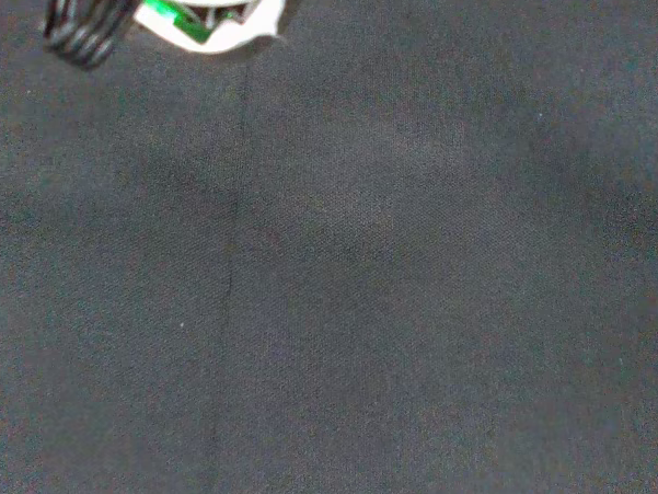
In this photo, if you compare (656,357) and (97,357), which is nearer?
(97,357)

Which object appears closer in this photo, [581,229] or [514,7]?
[581,229]

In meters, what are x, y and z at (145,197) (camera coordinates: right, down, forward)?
(-0.051, -0.014, 0.185)

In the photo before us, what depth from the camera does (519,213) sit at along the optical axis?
0.654 ft

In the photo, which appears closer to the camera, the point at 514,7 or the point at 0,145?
the point at 0,145

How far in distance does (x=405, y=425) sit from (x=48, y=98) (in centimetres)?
13.5

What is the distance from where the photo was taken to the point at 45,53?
0.649ft

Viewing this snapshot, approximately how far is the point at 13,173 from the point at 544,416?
156 mm

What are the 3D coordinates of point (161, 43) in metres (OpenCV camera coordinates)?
(-0.051, -0.062, 0.205)

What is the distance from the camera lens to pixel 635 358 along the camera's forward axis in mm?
187

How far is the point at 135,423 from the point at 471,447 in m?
0.084

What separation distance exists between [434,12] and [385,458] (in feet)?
0.472

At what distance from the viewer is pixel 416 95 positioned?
0.210 metres

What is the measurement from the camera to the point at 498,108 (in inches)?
8.36

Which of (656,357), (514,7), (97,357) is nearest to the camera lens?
(97,357)

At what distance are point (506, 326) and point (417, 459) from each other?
0.145 ft

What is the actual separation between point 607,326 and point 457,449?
57 millimetres

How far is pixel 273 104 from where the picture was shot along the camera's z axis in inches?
7.95

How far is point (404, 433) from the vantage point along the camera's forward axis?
0.171 m

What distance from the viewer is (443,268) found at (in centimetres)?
18.9

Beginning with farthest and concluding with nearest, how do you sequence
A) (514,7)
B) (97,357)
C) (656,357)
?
(514,7) → (656,357) → (97,357)

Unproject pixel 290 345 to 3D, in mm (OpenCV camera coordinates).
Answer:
(-10, 26, 175)

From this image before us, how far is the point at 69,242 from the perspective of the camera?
178 millimetres
